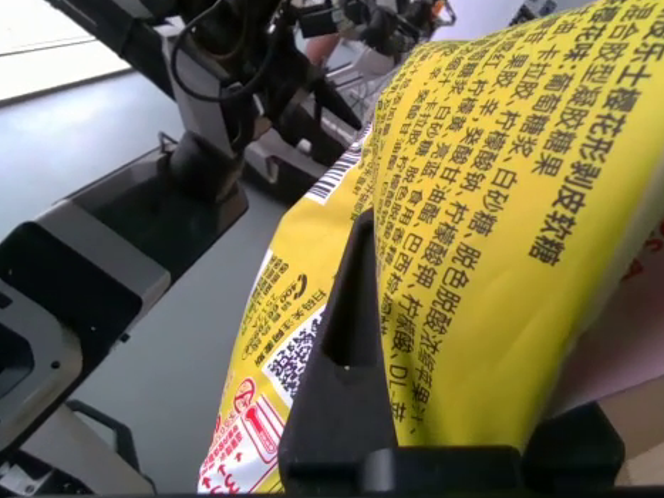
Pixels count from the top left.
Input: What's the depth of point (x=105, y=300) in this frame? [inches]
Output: Around 20.9 inches.
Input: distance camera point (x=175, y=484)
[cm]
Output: I'd estimate 115.7 centimetres.
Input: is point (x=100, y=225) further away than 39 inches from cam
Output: No.
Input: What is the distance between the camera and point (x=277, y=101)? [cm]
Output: I'd say 54.7 centimetres.
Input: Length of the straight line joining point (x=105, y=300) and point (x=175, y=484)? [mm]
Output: Straight line: 822 millimetres.
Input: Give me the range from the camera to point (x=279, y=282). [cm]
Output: The camera is 13.6 centimetres from point (x=279, y=282).
